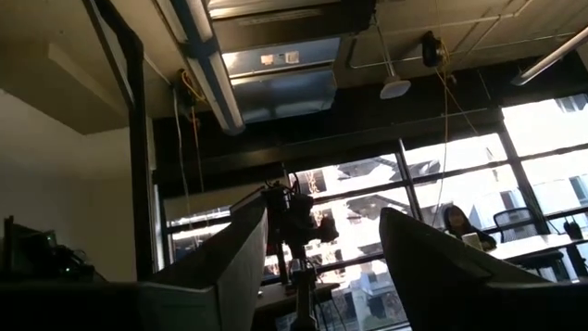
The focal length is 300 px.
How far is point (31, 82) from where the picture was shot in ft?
9.048

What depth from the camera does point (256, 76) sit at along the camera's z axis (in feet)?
9.343

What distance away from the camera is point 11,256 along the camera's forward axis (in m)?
2.069

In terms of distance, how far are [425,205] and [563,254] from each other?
1320mm

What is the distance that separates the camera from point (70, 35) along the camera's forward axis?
2.537 metres

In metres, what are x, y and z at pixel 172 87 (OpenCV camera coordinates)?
(-1.357, -0.872, 3.379)

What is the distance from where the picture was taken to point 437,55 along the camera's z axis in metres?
3.266

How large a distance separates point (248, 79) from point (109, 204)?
2.194 metres

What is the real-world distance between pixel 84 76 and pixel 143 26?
33.55 inches

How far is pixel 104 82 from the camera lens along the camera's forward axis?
3.112 meters

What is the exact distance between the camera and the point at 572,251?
8.158 feet

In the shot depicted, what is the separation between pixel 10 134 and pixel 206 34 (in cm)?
251.0

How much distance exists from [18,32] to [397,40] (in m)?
3.474

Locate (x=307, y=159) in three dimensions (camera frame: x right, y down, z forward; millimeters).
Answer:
(177, -69, 3764)

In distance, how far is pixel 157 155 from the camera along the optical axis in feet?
12.237

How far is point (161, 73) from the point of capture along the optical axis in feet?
10.472

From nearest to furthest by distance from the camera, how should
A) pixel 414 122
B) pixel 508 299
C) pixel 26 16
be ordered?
pixel 508 299 → pixel 26 16 → pixel 414 122

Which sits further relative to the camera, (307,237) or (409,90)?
(409,90)

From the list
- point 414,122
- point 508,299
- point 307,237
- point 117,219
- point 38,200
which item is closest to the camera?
point 508,299

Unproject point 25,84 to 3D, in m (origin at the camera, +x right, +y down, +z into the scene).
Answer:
(-2.463, -0.739, 2.778)

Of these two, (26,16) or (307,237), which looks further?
(26,16)

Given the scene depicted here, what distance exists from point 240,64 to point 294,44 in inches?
20.15
